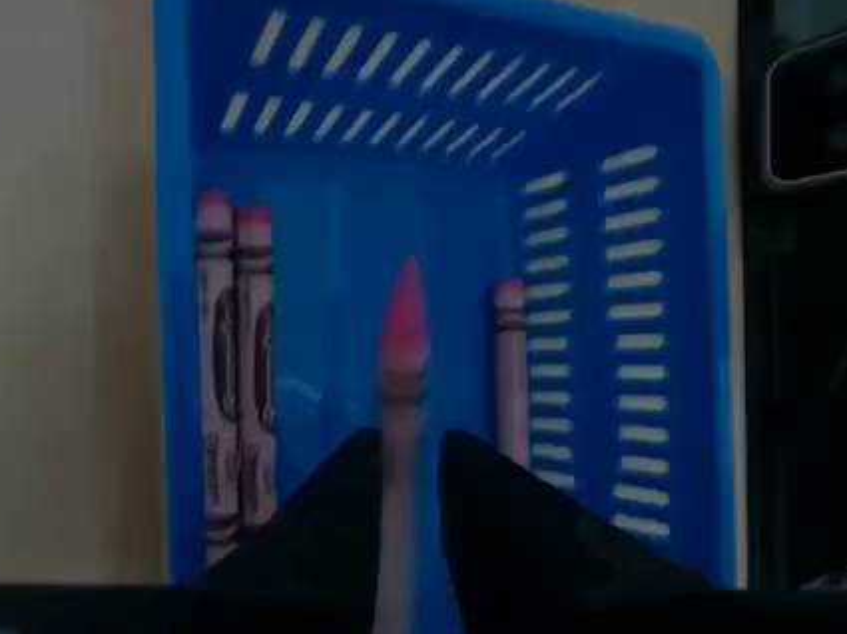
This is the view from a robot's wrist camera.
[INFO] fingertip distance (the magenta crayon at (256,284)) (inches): 2
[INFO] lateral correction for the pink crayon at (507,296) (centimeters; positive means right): 3
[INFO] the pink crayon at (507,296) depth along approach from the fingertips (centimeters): 7
